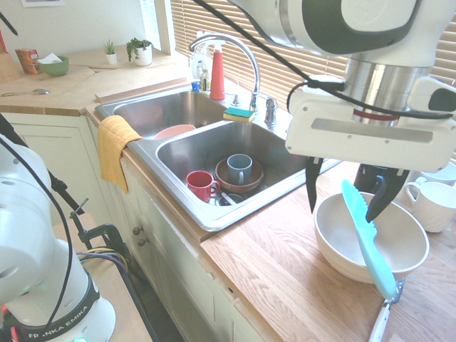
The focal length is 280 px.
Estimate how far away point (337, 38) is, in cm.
24.4
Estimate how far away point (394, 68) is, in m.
0.284
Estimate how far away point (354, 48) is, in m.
0.256
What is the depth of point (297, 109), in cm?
35.1
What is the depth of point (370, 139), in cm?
34.5
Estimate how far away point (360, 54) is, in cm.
30.0
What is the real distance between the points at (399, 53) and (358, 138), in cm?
10.4
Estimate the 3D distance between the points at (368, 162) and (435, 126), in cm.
7.9
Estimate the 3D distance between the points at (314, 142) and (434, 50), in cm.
15.0
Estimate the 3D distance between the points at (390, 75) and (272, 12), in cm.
13.9
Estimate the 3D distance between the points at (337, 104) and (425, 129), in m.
0.105
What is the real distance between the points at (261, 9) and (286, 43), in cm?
5.1
